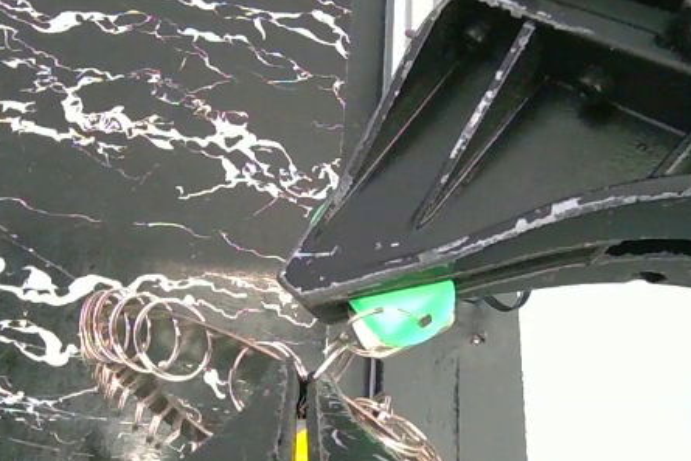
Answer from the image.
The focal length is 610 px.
the green key tag at (415, 312) major axis length ... 2.3 centimetres
the green key tag at (415, 312) distance from lens ... 13.7 centimetres
grip width for the green key tag at (415, 312) ... 1.3 centimetres
